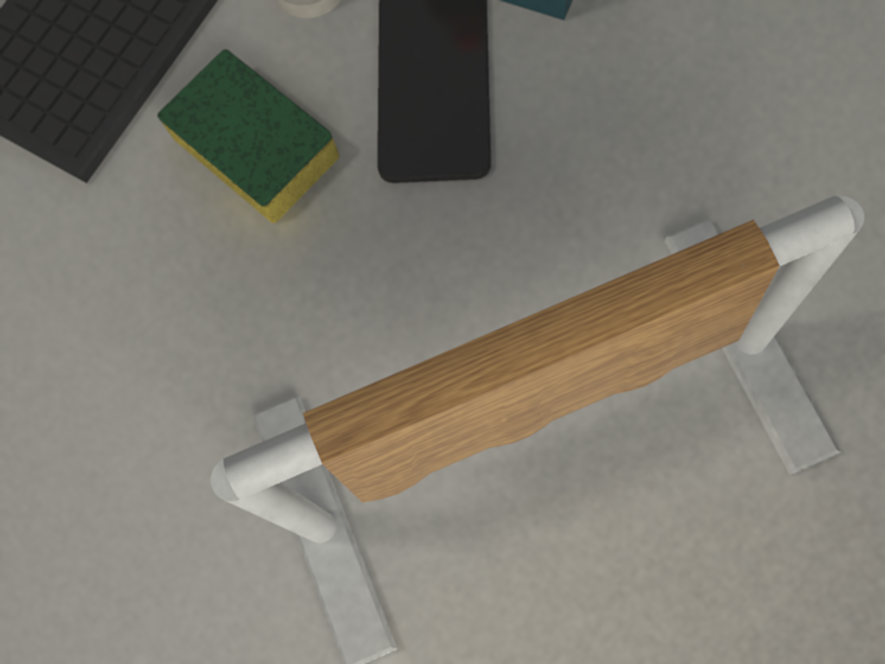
### How far away does the sponge at pixel column 250, row 135 sit from the point where this was shot, in inches?
It's 25.4 inches away.

### How much distance lies between the surface at column 187, row 288 and the sponge at pixel column 250, row 135, point to point, in inches?
That's roughly 4.2 inches.

### Who's closer to the camera, the surface at column 187, row 288 or the surface at column 530, row 432?
the surface at column 530, row 432

### What's the distance from my viewpoint to the surface at column 468, row 304, in inches?
The camera is 25.0 inches from the surface at column 468, row 304.

### How far back from the lens is the surface at column 504, row 319, in inches?
About 24.9 inches.

### how far away is the surface at column 138, row 569 from the camera in this shot
(Unit: inches)
That's 23.8 inches.

